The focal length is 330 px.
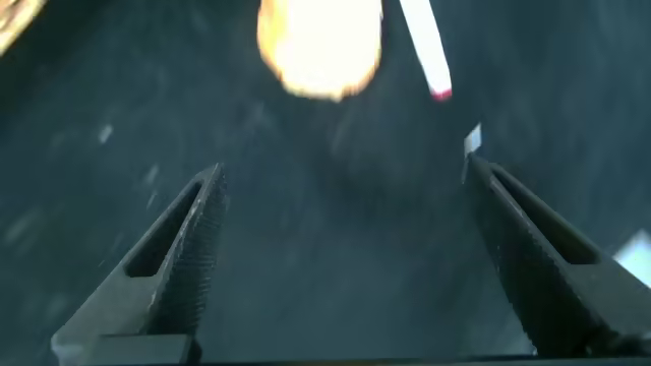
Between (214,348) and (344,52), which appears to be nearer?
(344,52)

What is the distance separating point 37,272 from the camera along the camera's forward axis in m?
0.214

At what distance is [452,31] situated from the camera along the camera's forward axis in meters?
0.240

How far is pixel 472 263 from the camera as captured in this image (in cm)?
27.9

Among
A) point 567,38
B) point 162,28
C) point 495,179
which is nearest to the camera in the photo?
point 495,179

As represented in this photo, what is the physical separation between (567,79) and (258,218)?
27.2cm

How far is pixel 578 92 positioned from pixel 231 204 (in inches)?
11.61

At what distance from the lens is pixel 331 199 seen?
0.243 m

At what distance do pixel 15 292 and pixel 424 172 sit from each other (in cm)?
29.5

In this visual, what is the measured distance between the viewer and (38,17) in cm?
18.7

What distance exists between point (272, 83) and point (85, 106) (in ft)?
0.379

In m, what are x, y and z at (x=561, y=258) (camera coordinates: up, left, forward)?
(-0.018, -0.056, 0.075)

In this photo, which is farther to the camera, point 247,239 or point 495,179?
point 247,239

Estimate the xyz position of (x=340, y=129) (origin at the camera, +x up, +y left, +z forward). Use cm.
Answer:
(3.7, -1.5, 23.5)

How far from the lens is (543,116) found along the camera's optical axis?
269 mm

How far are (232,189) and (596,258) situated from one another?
0.197 meters

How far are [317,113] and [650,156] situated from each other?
0.315 meters

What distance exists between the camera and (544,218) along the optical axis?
85mm

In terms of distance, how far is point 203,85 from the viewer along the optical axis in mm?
212

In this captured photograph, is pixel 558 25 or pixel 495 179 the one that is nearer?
pixel 495 179

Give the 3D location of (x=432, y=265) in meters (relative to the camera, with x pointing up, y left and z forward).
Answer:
(-0.070, -0.094, 0.271)

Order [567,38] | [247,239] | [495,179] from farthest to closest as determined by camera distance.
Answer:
[567,38] > [247,239] > [495,179]

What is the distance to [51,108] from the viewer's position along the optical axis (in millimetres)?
197
